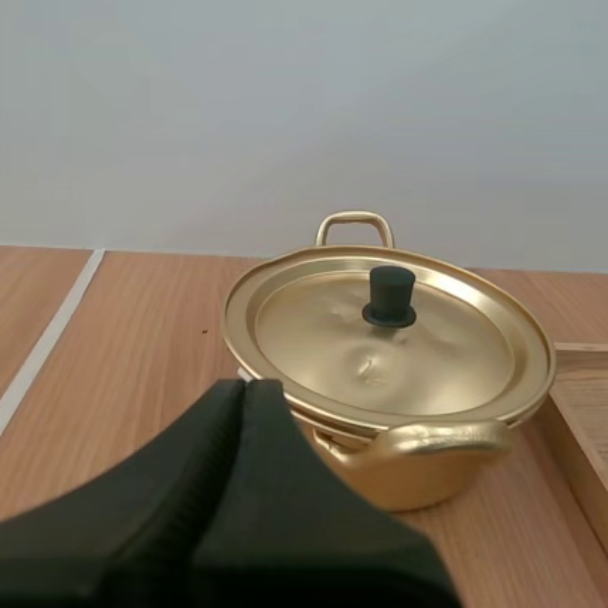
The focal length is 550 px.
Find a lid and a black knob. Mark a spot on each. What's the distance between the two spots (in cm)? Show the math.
Lid: at (384, 338), depth: about 27.1 cm
Black knob: at (390, 309), depth: about 27.8 cm
Difference in the image plane: about 1.4 cm
Depth difference = 27.8 - 27.1 = 0.7 cm
Distance = sqrt(difference in the image plane^2 + depth difference^2) = sqrt(1.4^2 + 0.7^2) = 1.6 cm
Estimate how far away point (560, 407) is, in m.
0.313
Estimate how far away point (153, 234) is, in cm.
48.5
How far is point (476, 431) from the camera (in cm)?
19.9
